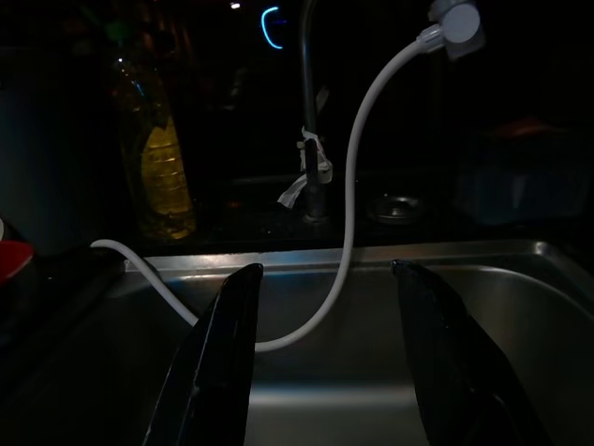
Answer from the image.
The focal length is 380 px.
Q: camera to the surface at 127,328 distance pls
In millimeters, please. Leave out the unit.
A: 450
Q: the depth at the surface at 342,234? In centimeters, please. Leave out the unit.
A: 47.5
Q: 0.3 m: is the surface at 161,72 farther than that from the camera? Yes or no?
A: yes
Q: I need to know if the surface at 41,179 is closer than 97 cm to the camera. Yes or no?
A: yes
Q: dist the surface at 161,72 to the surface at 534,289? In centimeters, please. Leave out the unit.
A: 51.7
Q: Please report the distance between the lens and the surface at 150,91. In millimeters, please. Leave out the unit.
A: 445
